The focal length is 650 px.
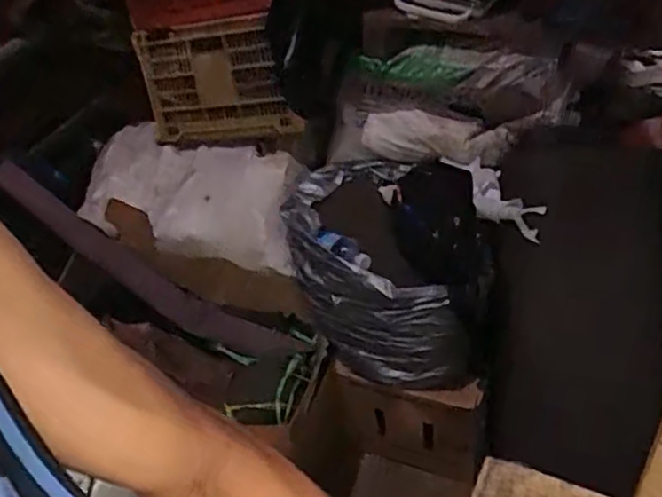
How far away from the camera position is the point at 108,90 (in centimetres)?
178.6

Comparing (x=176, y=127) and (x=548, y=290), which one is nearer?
(x=548, y=290)

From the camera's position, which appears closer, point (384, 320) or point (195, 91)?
point (384, 320)

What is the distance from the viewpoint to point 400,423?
1.478m

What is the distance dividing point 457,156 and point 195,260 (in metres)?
0.699

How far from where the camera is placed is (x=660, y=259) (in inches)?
51.26

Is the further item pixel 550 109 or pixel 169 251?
pixel 169 251

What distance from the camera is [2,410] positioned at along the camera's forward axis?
0.228 metres

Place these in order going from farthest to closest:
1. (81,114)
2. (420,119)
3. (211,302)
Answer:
1. (81,114)
2. (211,302)
3. (420,119)

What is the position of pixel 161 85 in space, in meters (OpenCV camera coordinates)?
(-0.457, -0.440, 1.746)

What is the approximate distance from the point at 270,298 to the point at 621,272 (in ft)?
2.619

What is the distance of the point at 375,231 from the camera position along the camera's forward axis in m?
1.473

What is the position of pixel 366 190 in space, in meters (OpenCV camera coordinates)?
(0.084, -0.135, 1.506)

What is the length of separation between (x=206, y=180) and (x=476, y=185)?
2.426 feet

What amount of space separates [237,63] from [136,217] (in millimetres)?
470

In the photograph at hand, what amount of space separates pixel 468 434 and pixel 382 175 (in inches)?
24.97

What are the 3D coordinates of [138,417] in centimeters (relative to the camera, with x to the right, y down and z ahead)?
(-9.1, 8.0, 30.8)

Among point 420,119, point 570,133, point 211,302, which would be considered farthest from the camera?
point 211,302

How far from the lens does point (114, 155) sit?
1.745 metres

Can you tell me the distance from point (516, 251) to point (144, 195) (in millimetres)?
997

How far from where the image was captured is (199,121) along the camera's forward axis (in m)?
1.740

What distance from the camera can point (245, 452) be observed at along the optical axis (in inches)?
14.31

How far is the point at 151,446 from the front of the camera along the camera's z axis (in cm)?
31.5
